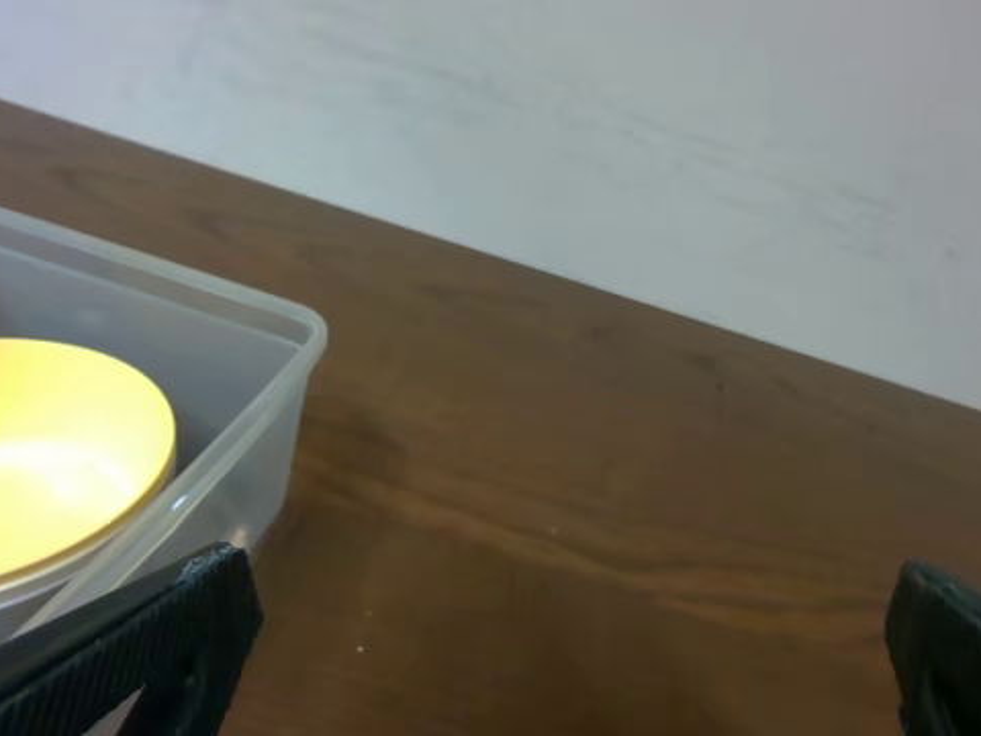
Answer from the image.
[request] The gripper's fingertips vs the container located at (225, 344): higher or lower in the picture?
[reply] The gripper's fingertips are lower in the picture.
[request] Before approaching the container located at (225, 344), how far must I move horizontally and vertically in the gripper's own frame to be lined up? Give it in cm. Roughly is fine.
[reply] The gripper should go 14 cm left and 3 cm down.
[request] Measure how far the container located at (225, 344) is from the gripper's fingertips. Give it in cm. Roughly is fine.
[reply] 23 cm away.
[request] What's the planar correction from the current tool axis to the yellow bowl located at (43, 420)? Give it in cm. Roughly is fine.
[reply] Move 19 cm left and 5 cm down.
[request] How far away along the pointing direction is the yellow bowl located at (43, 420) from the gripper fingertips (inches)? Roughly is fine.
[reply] 5 in ahead.
